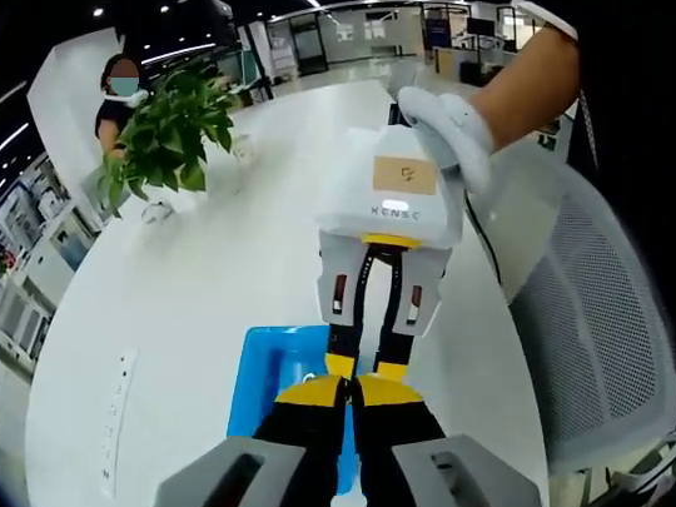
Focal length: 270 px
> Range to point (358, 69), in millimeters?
It's 4614 mm away.
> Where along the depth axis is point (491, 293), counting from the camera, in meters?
0.300 m from the camera.
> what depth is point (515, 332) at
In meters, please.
That's 0.255 m.
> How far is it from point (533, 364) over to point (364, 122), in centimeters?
About 81.4 cm.
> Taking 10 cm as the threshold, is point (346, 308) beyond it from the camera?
Yep.
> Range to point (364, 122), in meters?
The camera is 0.798 m from point (364, 122).
